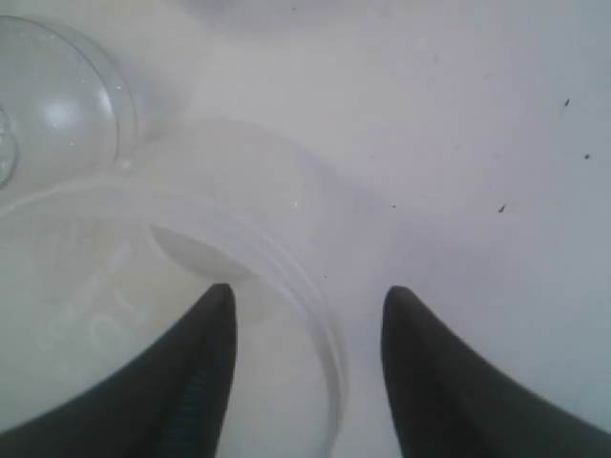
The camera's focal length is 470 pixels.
1. Which would the camera see as farther away: point (442, 85) or point (453, 360)?
Point (442, 85) sits farther back.
2. I'm wondering how far point (608, 93) is from point (382, 175).
I'd say 10.5 centimetres.
3. What's the range from the camera to point (530, 304)?
24.8 centimetres, roughly.
4. Let me check the distance from point (530, 304) to point (453, 360).
About 19.2 centimetres, straight-line.
5. Let me know the depth of point (608, 93).
21.1 centimetres from the camera.
6. how far away is point (196, 126) from the camera in this shot
Roughly 21.9 centimetres from the viewpoint.
7. I'd like the distance from the camera to point (31, 130).
Around 21.8 centimetres.
8. How much distance lies between point (442, 85) and point (196, 126), point to point?
Estimated: 11.3 centimetres.
